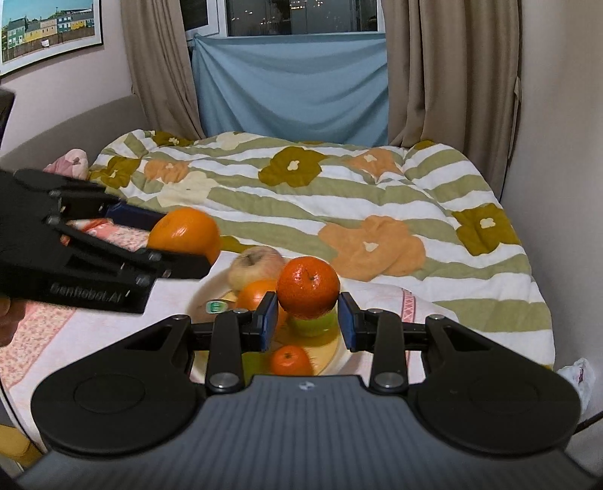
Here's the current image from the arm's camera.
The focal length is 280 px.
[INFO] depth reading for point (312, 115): 144.0 cm
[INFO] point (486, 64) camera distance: 85.9 cm
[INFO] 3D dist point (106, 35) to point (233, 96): 98.0 cm
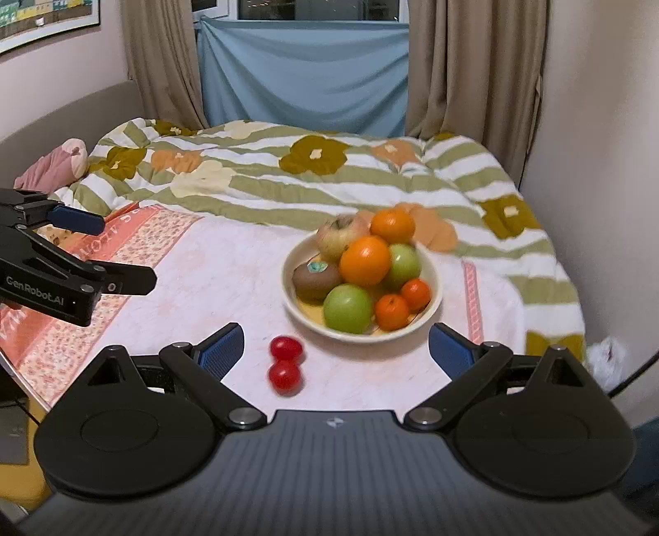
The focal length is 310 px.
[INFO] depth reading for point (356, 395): 27.8 cm
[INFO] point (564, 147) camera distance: 89.1 cm
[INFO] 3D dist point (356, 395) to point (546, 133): 133.7 cm
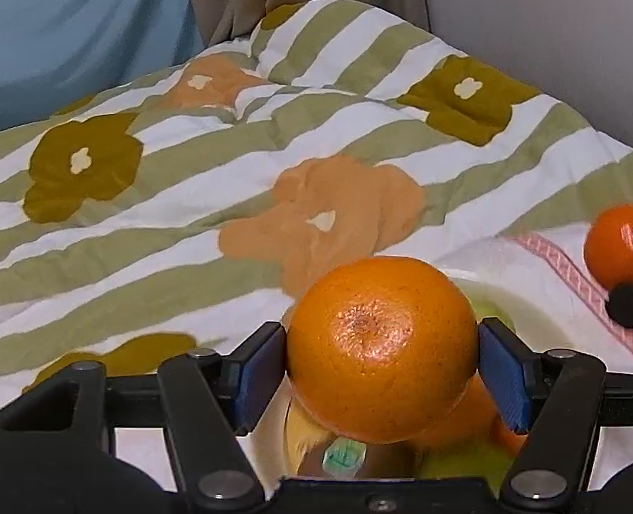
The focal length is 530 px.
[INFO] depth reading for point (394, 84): 94.8 cm
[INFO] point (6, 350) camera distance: 65.2 cm
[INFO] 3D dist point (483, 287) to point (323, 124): 55.1 cm
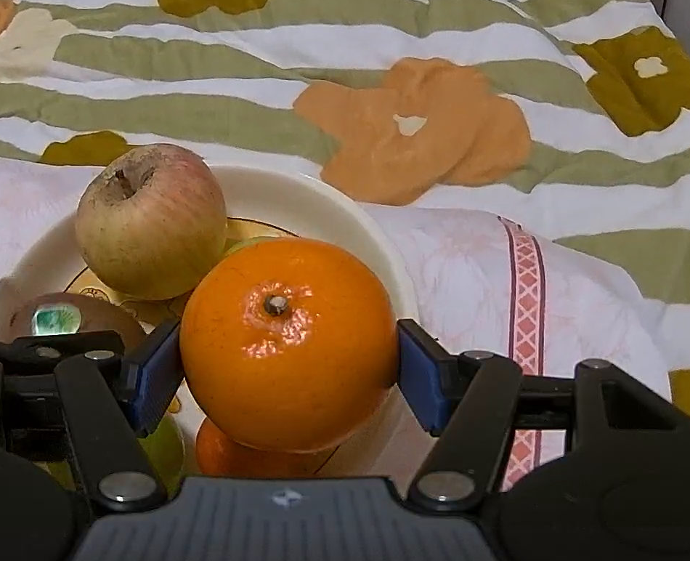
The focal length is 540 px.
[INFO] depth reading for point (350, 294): 12.3 cm
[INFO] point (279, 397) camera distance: 11.5 cm
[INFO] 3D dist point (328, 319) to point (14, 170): 32.9 cm
